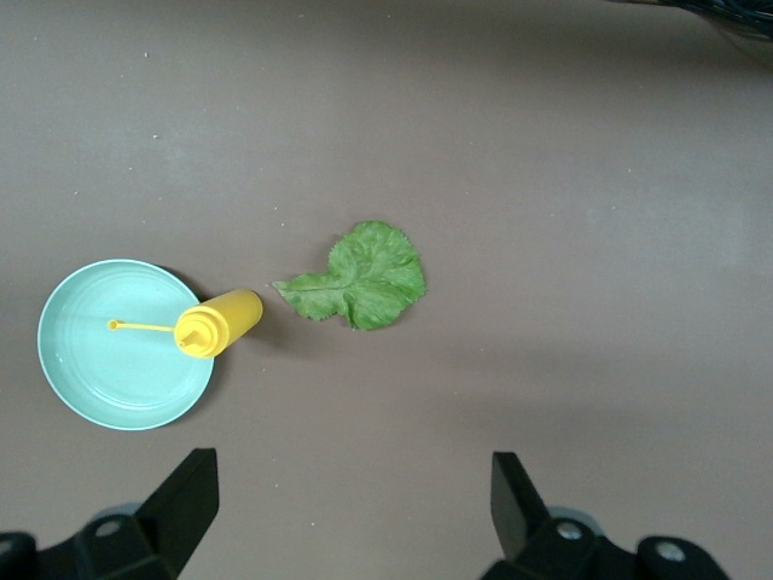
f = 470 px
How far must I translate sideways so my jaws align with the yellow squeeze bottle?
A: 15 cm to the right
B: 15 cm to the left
B
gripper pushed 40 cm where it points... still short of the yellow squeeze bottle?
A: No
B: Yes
A
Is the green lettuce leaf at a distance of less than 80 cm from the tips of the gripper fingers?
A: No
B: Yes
B
